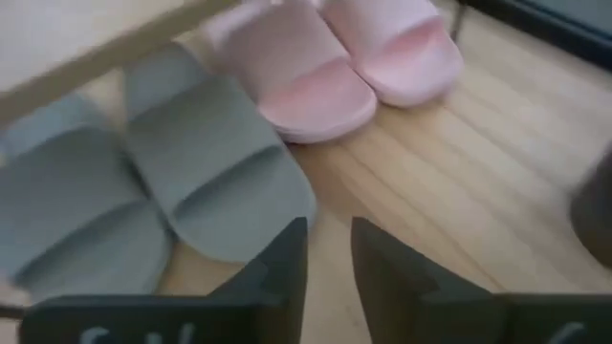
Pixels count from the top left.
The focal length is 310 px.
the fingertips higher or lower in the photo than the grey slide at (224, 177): lower
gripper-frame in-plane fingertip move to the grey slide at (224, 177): 7 cm to the left / 3 cm down
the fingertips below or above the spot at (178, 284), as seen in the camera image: above
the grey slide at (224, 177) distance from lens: 23 cm
